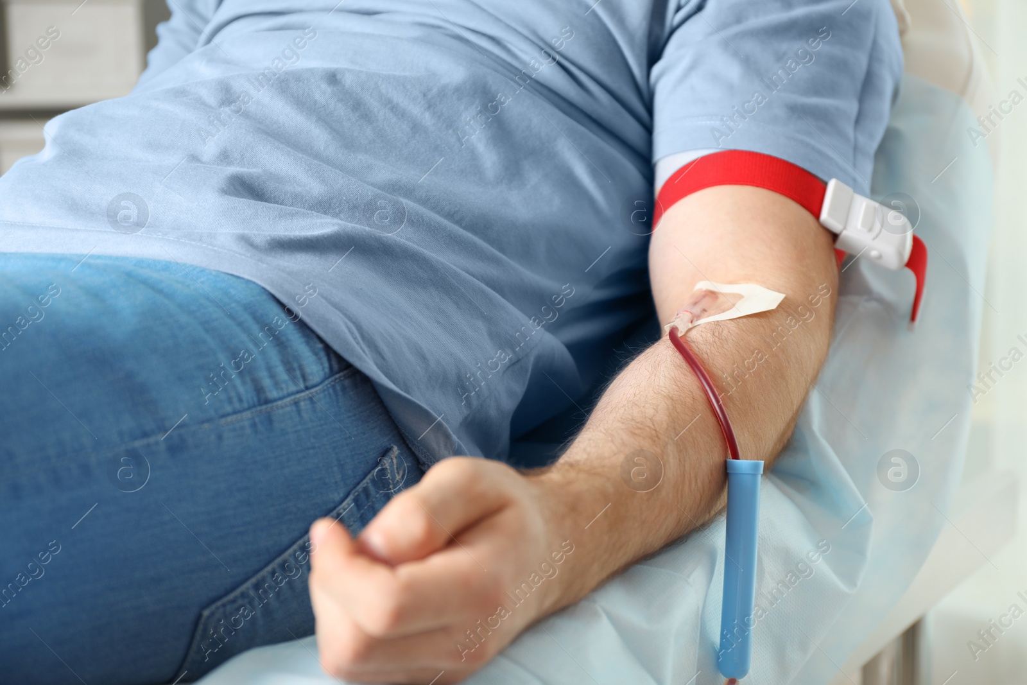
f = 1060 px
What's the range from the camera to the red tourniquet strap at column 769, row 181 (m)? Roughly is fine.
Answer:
0.61 m.
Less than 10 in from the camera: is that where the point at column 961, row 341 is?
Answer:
No.
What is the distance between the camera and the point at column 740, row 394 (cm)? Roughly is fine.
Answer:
53 cm.
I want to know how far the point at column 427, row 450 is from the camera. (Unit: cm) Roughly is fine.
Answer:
47 cm.
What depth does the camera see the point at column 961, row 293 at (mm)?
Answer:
650 mm.
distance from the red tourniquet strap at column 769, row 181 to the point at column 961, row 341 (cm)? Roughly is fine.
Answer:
15 cm.
